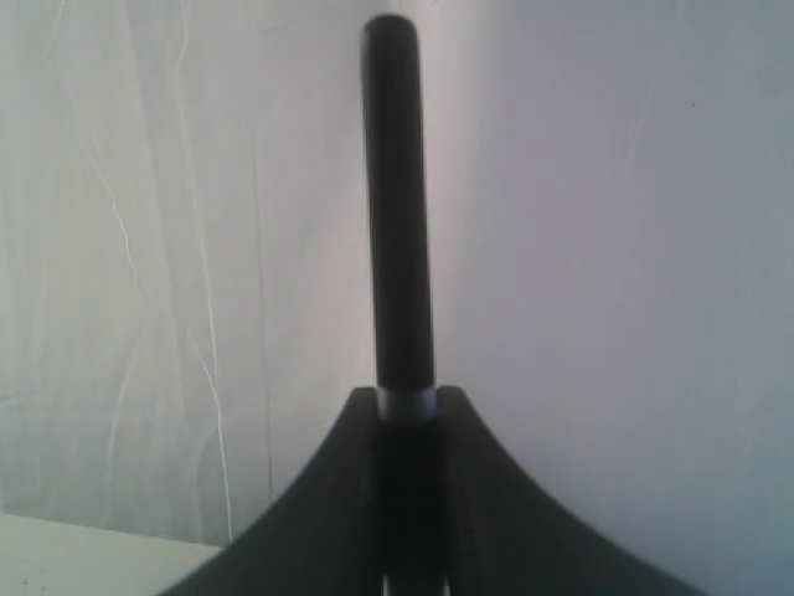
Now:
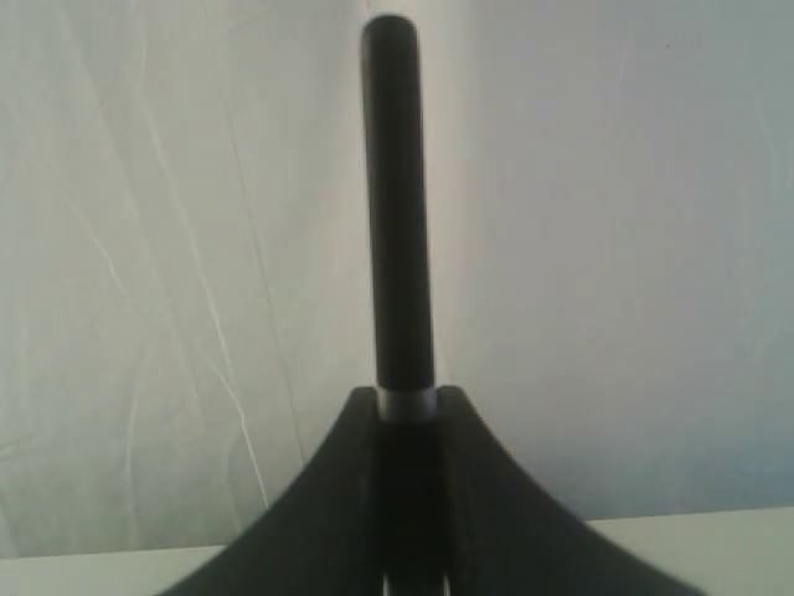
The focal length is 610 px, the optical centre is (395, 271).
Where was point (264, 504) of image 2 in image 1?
[228, 506]
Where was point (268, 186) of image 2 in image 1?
[277, 192]
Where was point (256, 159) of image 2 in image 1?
[269, 164]
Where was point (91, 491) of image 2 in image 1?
[75, 458]
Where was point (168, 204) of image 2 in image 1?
[184, 195]
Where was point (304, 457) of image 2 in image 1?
[272, 467]
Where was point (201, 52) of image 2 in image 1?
[235, 55]
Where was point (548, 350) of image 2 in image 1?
[525, 404]
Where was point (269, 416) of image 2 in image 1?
[245, 419]
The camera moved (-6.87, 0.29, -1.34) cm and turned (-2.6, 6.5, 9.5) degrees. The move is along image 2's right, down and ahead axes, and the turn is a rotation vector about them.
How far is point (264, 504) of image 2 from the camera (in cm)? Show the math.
Same point in image 1: (228, 506)
Lens distortion: small
Without the rotation = (228, 506) rotated by (2.6, -6.5, -9.5) degrees = (195, 513)
Parallax in x = 195 - 264 = -69 px
Pixels from centre = 195 - 395 = -200 px
Depth = (focal length * move right - pixels from centre * move ahead) / parallax = (610 * (-6.87) - (-200) * (-1.34)) / (-69) = (-4190.7 - 268) / (-69) = -4458.7 / (-69) = 64.6 cm
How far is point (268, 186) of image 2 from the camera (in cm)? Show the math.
Same point in image 1: (277, 192)
Lens distortion: small
Without the rotation = (277, 192) rotated by (2.6, -6.5, -9.5) degrees = (188, 188)
Parallax in x = 188 - 268 = -80 px
Pixels from centre = 188 - 395 = -207 px
Depth = (focal length * move right - pixels from centre * move ahead) / parallax = (610 * (-6.87) - (-207) * (-1.34)) / (-80) = (-4190.7 - 277.38) / (-80) = -4468.08 / (-80) = 55.9 cm
